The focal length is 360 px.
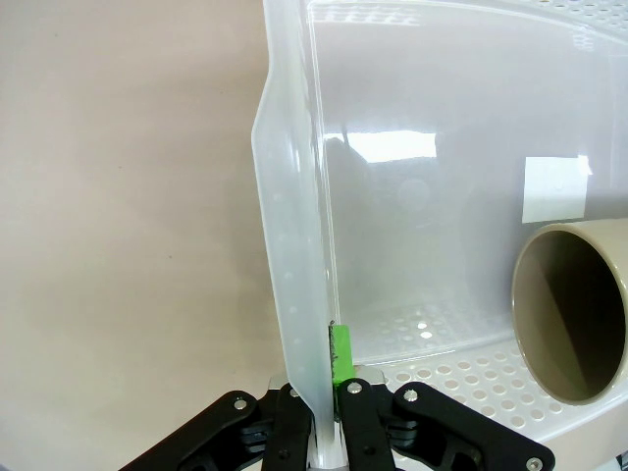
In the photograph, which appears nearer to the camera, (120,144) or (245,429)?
(245,429)

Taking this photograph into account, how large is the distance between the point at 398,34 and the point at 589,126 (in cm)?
13.3

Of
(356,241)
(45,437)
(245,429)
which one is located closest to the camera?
(245,429)

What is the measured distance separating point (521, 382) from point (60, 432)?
0.327 metres

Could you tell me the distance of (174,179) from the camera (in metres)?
0.157

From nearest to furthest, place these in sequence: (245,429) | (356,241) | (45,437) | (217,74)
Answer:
(245,429) → (217,74) → (356,241) → (45,437)

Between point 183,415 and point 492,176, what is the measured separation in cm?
23.3

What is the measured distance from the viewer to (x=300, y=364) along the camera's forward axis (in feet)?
0.310

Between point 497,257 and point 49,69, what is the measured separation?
262 mm

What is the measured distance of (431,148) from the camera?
0.158 m

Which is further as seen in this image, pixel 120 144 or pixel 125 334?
pixel 125 334

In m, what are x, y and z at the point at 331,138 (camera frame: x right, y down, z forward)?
(0.011, -0.047, 0.154)

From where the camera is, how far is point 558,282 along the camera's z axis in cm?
17.9

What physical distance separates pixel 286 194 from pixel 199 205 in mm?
92

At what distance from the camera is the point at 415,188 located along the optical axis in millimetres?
164

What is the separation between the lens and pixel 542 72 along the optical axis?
0.147m

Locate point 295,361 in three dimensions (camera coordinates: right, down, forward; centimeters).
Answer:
(-0.3, 3.2, 9.4)

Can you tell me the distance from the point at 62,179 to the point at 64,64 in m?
0.060

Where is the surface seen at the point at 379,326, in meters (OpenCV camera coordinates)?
(0.040, 0.045, 0.189)

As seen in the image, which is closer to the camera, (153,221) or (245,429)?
(245,429)

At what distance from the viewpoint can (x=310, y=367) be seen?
95 mm

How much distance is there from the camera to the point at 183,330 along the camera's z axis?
18.3 cm

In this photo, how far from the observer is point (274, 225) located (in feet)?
0.277
